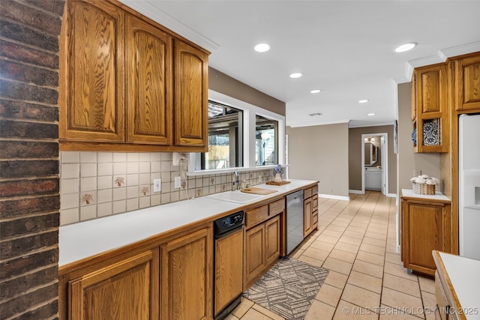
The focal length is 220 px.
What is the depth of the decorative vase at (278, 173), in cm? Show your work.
Edges: (278, 163), (278, 182)
Actual size ≈ 30.9 cm
Size in the image = 182 - 163 = 19 px
Depth = focal length × actual size / size in the image = 220 × 30.9 / 19 = 357.8 cm
